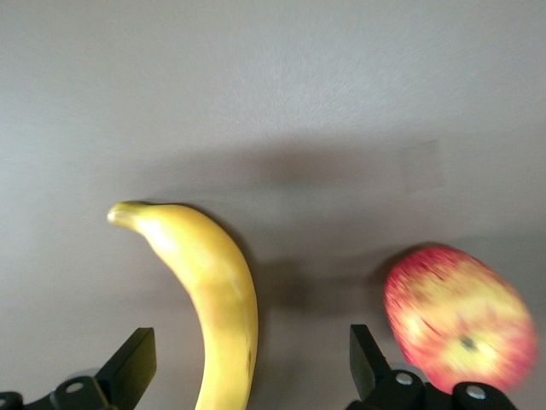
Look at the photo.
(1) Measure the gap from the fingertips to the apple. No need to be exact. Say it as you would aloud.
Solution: ten centimetres
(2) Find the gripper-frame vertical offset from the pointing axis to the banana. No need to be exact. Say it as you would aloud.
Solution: up: two centimetres
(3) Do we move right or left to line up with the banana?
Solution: left
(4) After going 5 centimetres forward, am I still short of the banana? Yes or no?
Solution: no
